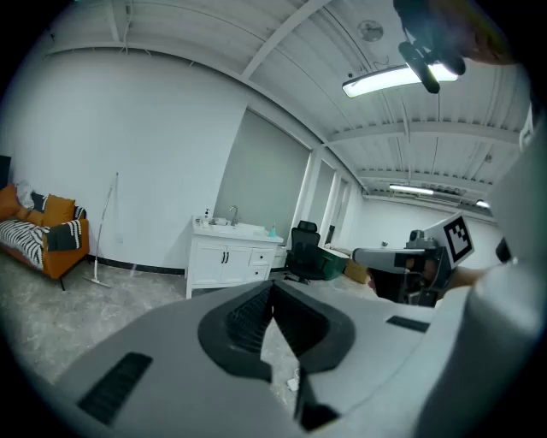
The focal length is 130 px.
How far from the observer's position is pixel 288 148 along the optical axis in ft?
7.168

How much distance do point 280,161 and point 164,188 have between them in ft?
5.886

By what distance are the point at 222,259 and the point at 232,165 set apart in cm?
127.4

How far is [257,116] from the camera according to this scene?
5.661ft

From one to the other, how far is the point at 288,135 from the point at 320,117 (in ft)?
2.144

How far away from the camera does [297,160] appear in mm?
2353

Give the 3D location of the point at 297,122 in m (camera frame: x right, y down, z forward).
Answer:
(0.425, -1.706, 1.961)

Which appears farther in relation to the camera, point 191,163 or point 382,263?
point 191,163

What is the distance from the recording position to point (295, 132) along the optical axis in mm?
2024

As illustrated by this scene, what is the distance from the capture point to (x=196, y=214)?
1.420 meters

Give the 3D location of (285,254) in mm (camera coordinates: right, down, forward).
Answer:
(226, 674, 2373)

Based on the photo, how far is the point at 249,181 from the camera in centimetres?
192.3

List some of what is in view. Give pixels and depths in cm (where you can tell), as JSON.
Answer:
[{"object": "orange sofa", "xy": [43, 236]}, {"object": "white vanity cabinet", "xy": [232, 256], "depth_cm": 128.1}]

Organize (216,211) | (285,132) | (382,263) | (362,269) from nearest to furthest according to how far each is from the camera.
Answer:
(382,263) → (216,211) → (285,132) → (362,269)

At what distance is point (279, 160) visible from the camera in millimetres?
2129

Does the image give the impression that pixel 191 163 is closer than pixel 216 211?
Yes

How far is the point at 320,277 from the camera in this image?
1.536m

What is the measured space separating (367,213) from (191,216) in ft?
17.254
